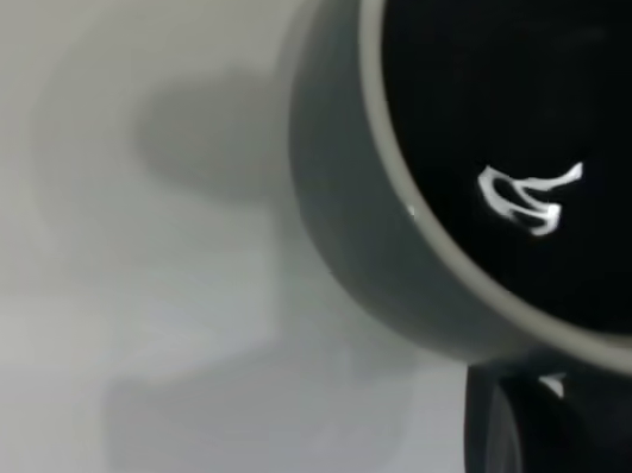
**Question:** 400 millimetres: is the spot at pixel x=230, y=10 farther than that from the camera? Reply YES or NO.
**Answer:** NO.

**Question:** Work out how far the spot at pixel x=145, y=220 is from the camera's viewpoint.
**Answer:** About 195 millimetres.

**Question:** Say the depth of the spot at pixel x=161, y=225.
**Answer:** About 195 millimetres.

**Question:** What's the 3D distance the spot at pixel x=418, y=414 to the spot at pixel x=161, y=225?
**Answer:** About 87 millimetres.

**Question:** Please tell me the depth of the spot at pixel x=418, y=414 as seen from the camera.
**Answer:** About 199 millimetres.

**Question:** Please report the distance between the lens and the spot at pixel x=125, y=113.
**Answer:** About 194 millimetres.

